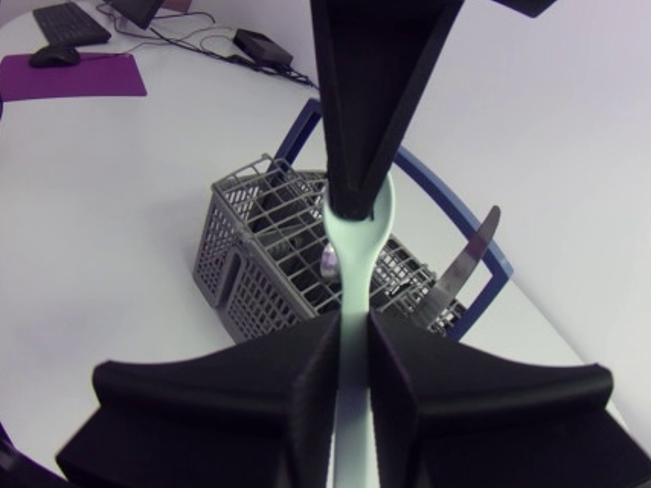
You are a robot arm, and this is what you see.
Please estimate how far the knife at (x=471, y=252) lies from point (x=112, y=310).
About 30.4 centimeters.

how far away is the knife at (x=471, y=252) from the camera in this shot
About 18.8 centimeters.

Say the depth of point (x=287, y=69).
About 100.1 centimeters.

How far from the camera would you say point (x=87, y=83) is?
About 50.0 centimeters.

How far are point (x=87, y=83) and point (x=452, y=290) from each other?
About 70.5 centimeters.

Of the two, point (x=279, y=78) and point (x=75, y=238), which is closest to the camera?
Point (x=75, y=238).

How far away from the viewer does point (x=452, y=290) sit?
About 19.7 centimeters.

Please report the distance between the lens and point (x=112, y=310).
About 27.6 centimeters.

